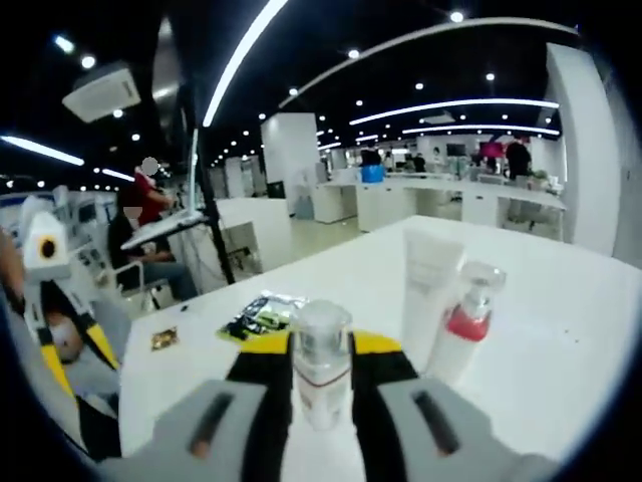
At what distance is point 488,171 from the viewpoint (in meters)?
2.87

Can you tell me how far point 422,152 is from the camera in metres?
5.35

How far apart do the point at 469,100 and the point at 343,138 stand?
3.56 meters

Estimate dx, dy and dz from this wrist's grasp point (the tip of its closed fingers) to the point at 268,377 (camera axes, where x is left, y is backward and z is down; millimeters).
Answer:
(31, 64, -4)

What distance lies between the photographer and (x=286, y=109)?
4.25 metres

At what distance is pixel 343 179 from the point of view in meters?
3.46

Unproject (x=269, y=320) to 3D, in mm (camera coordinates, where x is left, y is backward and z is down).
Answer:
(96, -352, 150)

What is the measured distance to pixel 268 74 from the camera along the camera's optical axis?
258.9 centimetres

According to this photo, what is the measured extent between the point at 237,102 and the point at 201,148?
389.2 cm

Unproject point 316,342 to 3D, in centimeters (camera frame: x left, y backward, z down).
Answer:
(0.3, -9.5, 5.2)

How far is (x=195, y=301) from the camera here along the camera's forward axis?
42.5 cm

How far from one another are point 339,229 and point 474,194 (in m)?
2.16

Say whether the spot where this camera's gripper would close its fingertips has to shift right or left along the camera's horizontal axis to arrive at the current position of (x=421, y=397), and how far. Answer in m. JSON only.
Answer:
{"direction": "right", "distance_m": 0.019}

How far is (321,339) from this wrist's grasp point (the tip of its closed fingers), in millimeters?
34

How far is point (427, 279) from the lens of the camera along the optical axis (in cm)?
15.4

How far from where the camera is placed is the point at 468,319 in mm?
122

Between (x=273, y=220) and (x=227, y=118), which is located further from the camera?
(x=227, y=118)

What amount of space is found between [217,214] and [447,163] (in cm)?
569.6

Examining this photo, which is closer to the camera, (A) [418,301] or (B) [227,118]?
(A) [418,301]

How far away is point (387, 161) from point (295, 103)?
9.665 feet

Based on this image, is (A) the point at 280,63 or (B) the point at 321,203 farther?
(B) the point at 321,203

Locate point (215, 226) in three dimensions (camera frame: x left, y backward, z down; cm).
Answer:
(40.2, -71.4, -4.5)

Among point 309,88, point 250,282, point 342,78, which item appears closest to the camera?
point 250,282

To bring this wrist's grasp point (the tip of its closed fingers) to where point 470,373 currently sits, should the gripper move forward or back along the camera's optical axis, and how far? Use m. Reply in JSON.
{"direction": "forward", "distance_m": 0.048}

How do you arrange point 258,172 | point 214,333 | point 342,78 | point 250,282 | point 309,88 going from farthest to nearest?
point 258,172
point 309,88
point 342,78
point 250,282
point 214,333

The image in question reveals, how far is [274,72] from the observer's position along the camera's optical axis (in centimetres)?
256.6

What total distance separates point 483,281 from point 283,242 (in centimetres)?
204.7
